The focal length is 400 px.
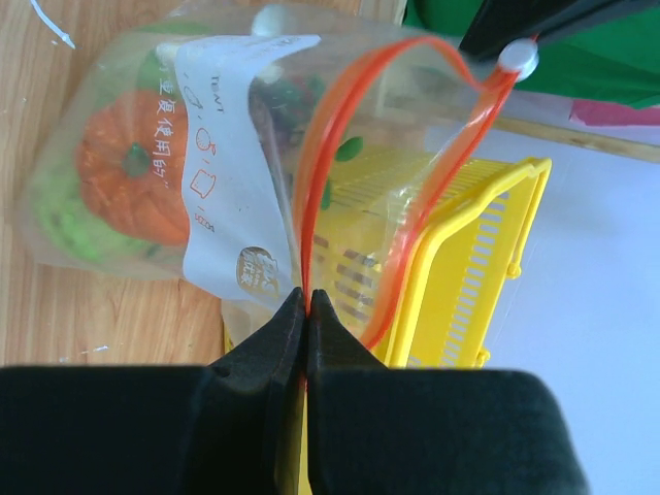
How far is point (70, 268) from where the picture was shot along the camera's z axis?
31.5 centimetres

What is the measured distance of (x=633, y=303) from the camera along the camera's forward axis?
582 mm

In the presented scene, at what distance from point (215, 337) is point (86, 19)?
0.339 meters

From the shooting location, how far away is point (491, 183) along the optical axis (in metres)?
0.310

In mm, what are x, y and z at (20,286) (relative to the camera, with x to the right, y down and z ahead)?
(-226, 31, 291)

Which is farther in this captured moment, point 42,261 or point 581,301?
point 581,301

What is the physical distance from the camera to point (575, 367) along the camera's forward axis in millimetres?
627

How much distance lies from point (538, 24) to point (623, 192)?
0.531 meters

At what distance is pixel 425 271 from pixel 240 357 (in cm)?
17.5

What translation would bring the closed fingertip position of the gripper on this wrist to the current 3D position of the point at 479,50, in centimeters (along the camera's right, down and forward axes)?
(8.3, -11.7, 5.0)

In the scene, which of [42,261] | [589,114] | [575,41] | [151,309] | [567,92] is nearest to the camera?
[42,261]

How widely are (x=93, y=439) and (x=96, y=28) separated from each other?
323mm

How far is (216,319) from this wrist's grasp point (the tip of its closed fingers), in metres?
0.350

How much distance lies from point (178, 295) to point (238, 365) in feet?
1.192

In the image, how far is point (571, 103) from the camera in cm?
58.7

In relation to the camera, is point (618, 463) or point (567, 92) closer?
point (567, 92)

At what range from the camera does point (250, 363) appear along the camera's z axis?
78 mm

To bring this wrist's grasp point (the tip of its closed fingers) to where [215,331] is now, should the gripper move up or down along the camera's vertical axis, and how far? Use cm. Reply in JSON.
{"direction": "down", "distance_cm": 8.4}

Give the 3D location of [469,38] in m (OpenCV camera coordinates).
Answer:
(0.073, -0.105, 0.204)

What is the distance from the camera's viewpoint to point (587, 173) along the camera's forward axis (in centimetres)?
61.0

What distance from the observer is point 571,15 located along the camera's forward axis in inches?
6.90

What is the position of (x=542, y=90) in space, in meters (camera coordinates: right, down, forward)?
(0.283, -0.203, 0.521)

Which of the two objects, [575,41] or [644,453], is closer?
[575,41]

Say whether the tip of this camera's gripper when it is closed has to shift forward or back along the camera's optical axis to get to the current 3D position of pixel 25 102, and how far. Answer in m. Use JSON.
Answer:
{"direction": "forward", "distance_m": 0.107}

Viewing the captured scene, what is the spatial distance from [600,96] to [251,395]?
603 mm

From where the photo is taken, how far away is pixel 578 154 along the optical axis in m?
0.616

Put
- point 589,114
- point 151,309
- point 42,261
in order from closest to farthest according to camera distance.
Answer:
point 42,261, point 151,309, point 589,114
